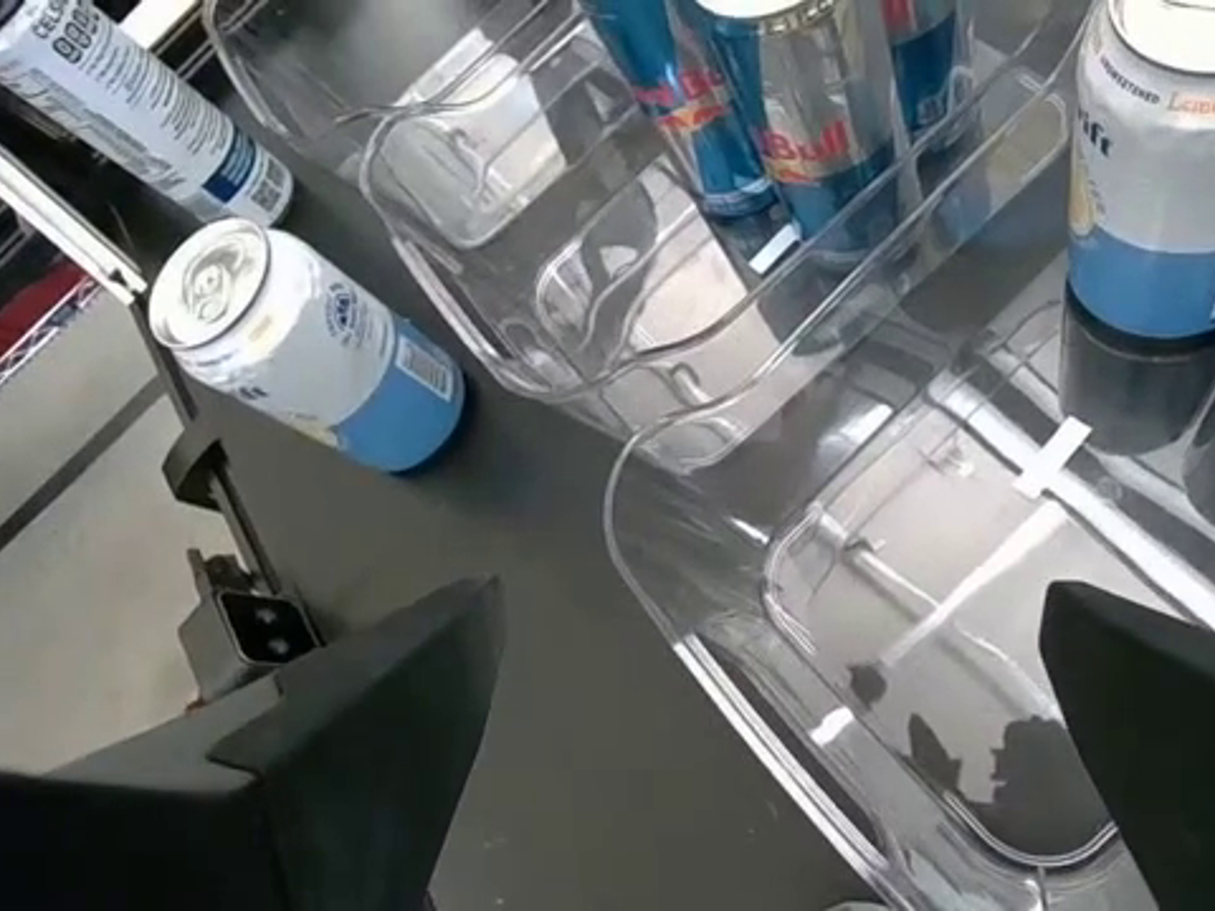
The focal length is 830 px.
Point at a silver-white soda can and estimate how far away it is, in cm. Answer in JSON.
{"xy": [62, 54], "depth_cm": 38.1}
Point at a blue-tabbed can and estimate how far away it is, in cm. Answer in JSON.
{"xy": [656, 49], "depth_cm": 28.8}
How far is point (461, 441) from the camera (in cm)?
39.4
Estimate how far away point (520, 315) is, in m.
0.41
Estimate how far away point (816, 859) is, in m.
0.28
